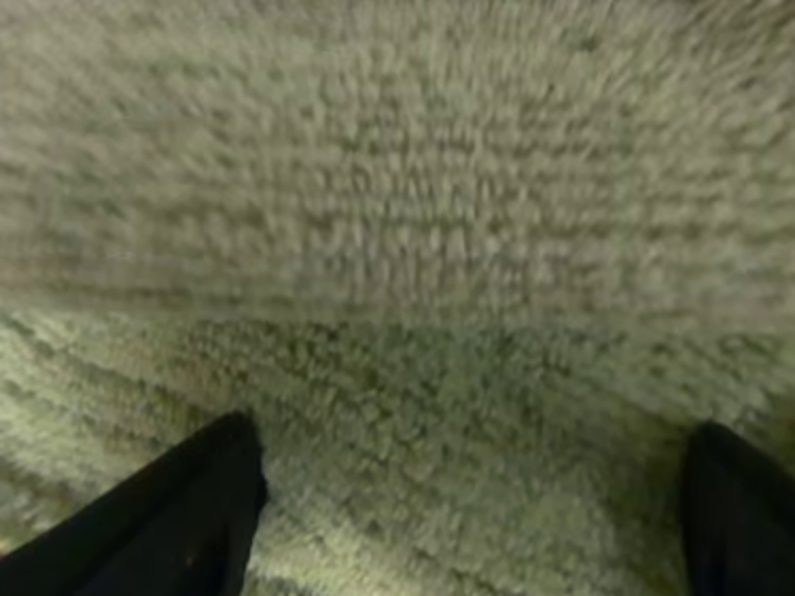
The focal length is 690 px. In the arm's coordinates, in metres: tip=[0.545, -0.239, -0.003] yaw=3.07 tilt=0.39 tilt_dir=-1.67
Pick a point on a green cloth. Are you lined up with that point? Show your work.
Green cloth: at (490, 155)
Going straight down, the gripper lands at: (467, 476)
Offset right in the image ≈ 0.003 m
Offset up in the image ≈ 0.043 m
Image right, in the arm's axes = (cos(yaw), sin(yaw)) = (cos(3.07), sin(3.07)) = (-0.997, 0.072)
Image up, in the arm's axes = (-sin(yaw), cos(yaw)) = (-0.072, -0.997)
Move = offset right × image right + offset up × image up = 0.003 × (-0.997, 0.072) + 0.043 × (-0.072, -0.997) = (-0.006, -0.043) m
Target = tip + move = (0.545, -0.239) + (-0.006, -0.043) = (0.539, -0.282) m
Distance to move = √((-0.006)² + (-0.043)²) = 0.043 m
Lined up (within 0.02 m)? 0.043 ≥ 0.02, so no
